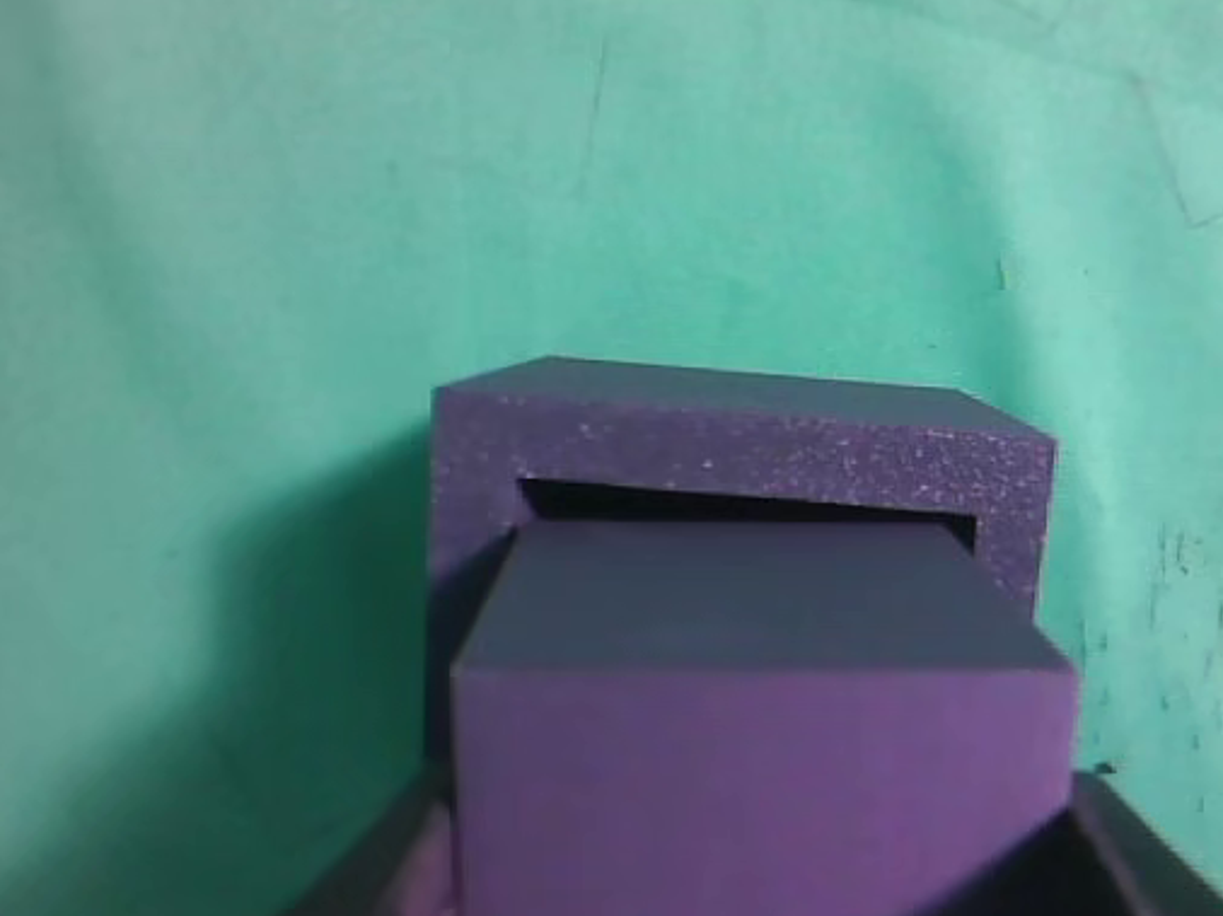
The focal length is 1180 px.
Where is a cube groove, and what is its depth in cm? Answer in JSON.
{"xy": [738, 508], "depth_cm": 16.2}
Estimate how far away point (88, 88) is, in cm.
22.4
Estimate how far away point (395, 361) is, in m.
0.23
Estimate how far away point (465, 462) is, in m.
0.15
